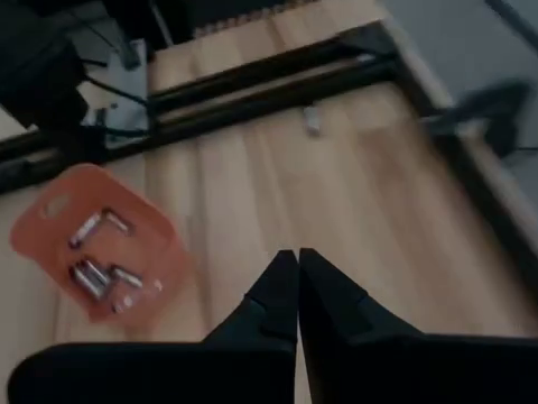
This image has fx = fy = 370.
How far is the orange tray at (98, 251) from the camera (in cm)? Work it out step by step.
True size: about 16.1 cm
Edges: (42, 192), (169, 303)
Apparent size = sqrt((169 - 42)^2 + (303 - 192)^2) = 169 px
Distance = focal length * true size / apparent size = 370 * 16.1 / 169 = 35.2 cm
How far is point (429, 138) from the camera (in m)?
0.358
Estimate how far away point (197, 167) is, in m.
0.401
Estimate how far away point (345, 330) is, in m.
0.062
